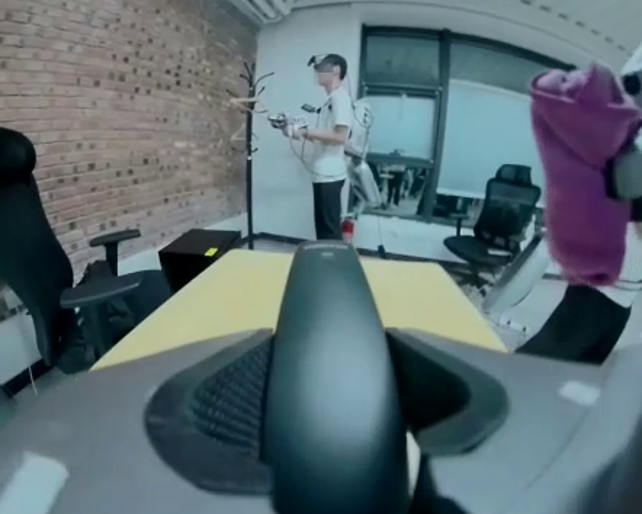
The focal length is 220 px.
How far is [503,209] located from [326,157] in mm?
1525

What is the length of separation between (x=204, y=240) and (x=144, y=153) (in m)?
0.72

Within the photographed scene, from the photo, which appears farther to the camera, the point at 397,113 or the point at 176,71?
the point at 397,113

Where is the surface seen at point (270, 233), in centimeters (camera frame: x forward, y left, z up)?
(270.5, 63.2, 29.6)

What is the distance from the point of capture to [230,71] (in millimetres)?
1528

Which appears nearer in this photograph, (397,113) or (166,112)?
(166,112)

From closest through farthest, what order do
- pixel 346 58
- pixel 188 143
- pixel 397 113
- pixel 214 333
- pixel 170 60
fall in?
pixel 214 333 → pixel 170 60 → pixel 188 143 → pixel 346 58 → pixel 397 113

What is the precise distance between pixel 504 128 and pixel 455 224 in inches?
47.77

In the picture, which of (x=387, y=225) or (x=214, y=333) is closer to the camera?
(x=214, y=333)

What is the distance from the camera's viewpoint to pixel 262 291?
0.44m

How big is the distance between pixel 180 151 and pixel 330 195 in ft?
3.94

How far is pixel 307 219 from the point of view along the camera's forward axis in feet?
8.30

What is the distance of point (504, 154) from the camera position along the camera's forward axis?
5.839 ft

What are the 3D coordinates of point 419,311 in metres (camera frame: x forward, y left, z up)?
(0.396, -0.185, -0.107)

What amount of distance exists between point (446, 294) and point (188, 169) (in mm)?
1872

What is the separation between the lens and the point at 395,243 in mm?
2443

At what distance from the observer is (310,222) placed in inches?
99.95

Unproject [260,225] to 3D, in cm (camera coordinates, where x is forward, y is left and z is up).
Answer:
(268.8, 76.2, 38.6)

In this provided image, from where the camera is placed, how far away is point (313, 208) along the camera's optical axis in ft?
8.05

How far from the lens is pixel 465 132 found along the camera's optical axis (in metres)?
1.82

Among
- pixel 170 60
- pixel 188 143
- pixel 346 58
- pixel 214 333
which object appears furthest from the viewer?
pixel 346 58

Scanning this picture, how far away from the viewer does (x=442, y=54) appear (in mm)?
1530

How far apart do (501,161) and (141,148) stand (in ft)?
10.65
